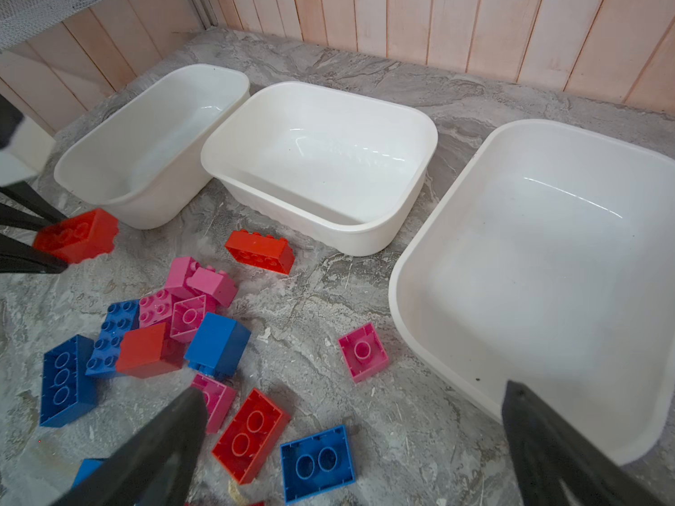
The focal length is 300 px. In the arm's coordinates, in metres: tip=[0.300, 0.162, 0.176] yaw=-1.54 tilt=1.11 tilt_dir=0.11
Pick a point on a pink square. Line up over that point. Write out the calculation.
Pink square: at (366, 356)
Going straight down, the gripper lands at: (379, 441)
Gap right in the picture ≈ -0.006 m
Gap up in the picture ≈ 0.052 m
Picture right, in the arm's axes = (cos(yaw), sin(yaw)) = (cos(-1.54), sin(-1.54)) = (0.031, -1.000)
Picture up, in the arm's axes = (-sin(yaw), cos(yaw)) = (1.000, 0.031)
Move = gap right · picture right + gap up · picture up = -0.006 · (0.031, -1.000) + 0.052 · (1.000, 0.031) = (0.052, 0.008) m
Target = tip + move = (0.300, 0.162) + (0.052, 0.008) = (0.352, 0.170) m
Distance to move = √(0.052² + 0.008²) = 0.053 m
Lined up before the move (within 0.02 m)? 0.053 ≥ 0.02, so no
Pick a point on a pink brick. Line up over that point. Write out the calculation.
Pink brick: at (188, 311)
Going straight down, the gripper lands at: (379, 441)
Gap right in the picture ≈ -0.171 m
Gap up in the picture ≈ 0.097 m
Picture right, in the arm's axes = (cos(yaw), sin(yaw)) = (cos(-1.54), sin(-1.54)) = (0.031, -1.000)
Picture up, in the arm's axes = (-sin(yaw), cos(yaw)) = (1.000, 0.031)
Move = gap right · picture right + gap up · picture up = -0.171 · (0.031, -1.000) + 0.097 · (1.000, 0.031) = (0.092, 0.174) m
Target = tip + move = (0.300, 0.162) + (0.092, 0.174) = (0.392, 0.336) m
Distance to move = √(0.092² + 0.174²) = 0.197 m
Lined up before the move (within 0.02 m)? 0.197 ≥ 0.02, so no
